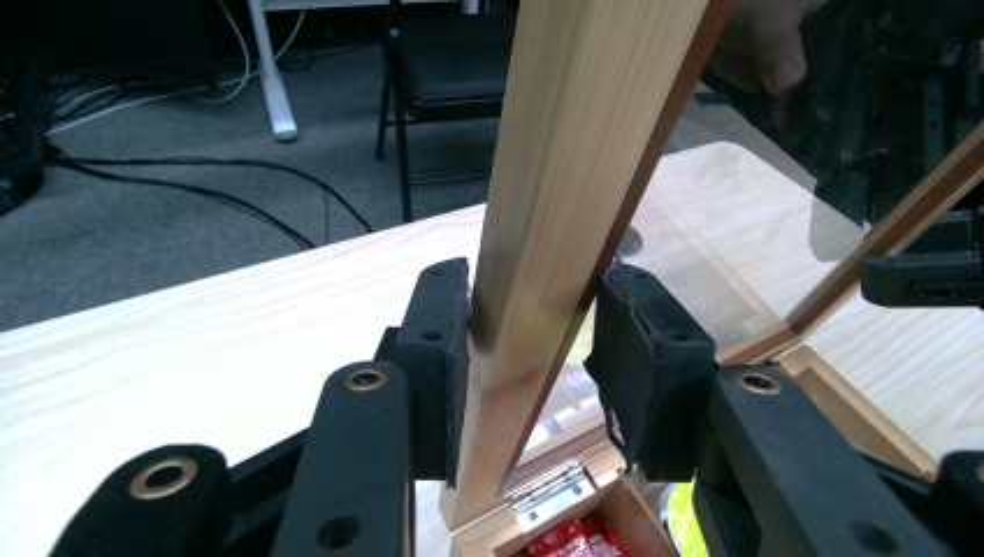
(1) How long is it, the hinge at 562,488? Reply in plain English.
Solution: The longest side of the hinge at 562,488 is approximately 3.6 cm.
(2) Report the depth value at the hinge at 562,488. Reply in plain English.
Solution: In this image, the depth of the hinge at 562,488 is roughly 21.9 cm.
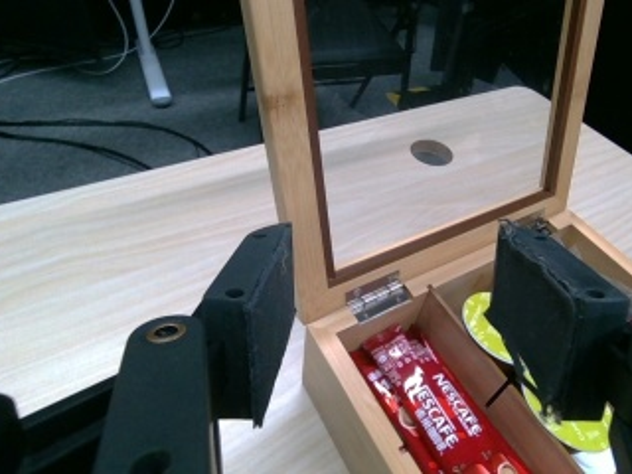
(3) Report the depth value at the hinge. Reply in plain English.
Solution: In this image, the depth of the hinge is roughly 25.5 cm.
